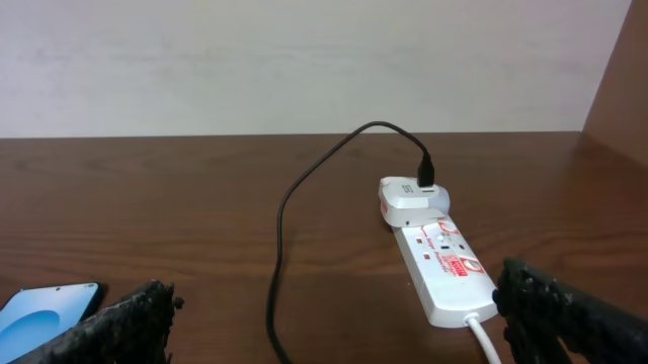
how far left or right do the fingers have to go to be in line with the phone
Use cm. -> 23.3 centimeters to the left
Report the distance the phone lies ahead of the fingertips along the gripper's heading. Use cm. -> about 13.0 centimeters
